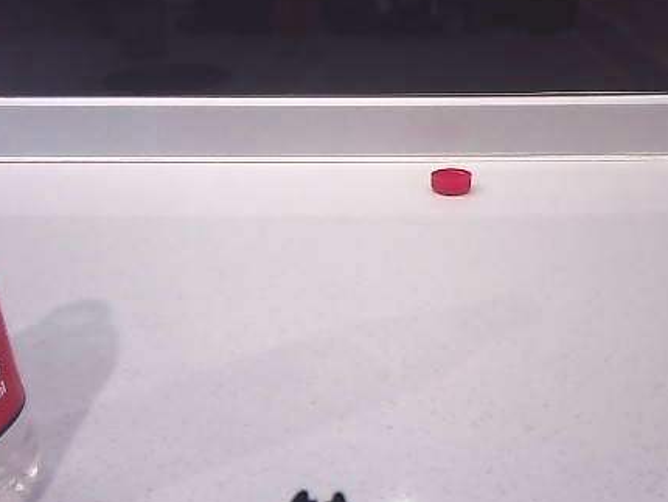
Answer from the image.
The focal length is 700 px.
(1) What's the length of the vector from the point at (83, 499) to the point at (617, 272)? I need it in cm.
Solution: 31.9 cm
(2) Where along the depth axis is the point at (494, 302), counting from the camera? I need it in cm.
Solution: 39.8 cm
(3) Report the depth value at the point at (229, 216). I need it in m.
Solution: 0.535 m
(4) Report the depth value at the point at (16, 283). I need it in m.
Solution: 0.444 m
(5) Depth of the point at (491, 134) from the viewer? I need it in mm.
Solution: 639 mm
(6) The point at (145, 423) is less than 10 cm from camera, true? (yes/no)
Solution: No
